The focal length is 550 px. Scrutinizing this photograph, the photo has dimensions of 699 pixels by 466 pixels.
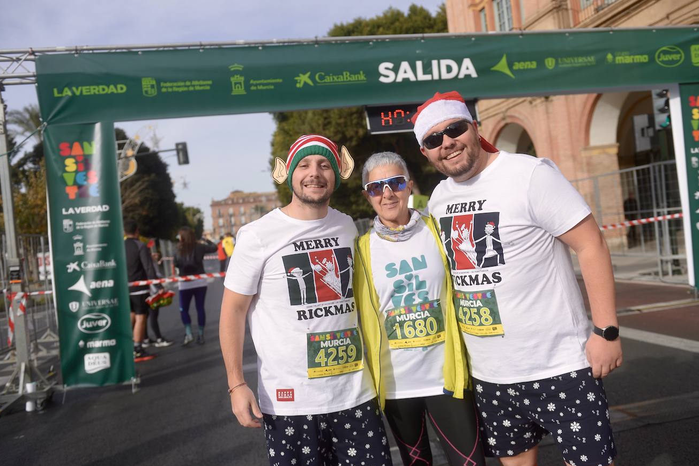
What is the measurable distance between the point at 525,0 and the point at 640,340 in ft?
51.1

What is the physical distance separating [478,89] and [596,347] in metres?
5.60

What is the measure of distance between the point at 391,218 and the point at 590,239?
0.84 m

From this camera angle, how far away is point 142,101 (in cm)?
624

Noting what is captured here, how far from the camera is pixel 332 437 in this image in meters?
2.34

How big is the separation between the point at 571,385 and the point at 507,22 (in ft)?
66.9

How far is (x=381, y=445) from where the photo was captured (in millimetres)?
2281

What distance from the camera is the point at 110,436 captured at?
4809 millimetres

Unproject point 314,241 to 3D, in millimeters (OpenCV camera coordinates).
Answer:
(-150, 37, 2394)

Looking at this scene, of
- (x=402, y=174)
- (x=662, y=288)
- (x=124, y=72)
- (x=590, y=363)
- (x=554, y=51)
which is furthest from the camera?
(x=662, y=288)

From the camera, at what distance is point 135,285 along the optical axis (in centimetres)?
765

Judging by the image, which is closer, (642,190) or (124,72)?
(124,72)

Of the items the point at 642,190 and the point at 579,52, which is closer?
the point at 579,52

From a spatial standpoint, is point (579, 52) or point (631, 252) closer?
point (579, 52)

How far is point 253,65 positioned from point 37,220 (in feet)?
68.0

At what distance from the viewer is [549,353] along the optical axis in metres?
2.19

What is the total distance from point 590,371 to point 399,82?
5373 millimetres

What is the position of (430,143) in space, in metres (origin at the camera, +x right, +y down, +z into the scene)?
(0.35, -0.39, 2.40)

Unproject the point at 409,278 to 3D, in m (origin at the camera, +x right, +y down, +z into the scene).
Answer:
(0.26, 0.20, 2.41)

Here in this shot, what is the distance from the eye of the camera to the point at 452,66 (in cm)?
705

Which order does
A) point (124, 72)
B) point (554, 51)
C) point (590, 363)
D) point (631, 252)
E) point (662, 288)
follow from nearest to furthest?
point (590, 363) → point (124, 72) → point (554, 51) → point (662, 288) → point (631, 252)

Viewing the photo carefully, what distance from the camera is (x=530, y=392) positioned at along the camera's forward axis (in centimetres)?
220

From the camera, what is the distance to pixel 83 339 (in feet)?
19.8
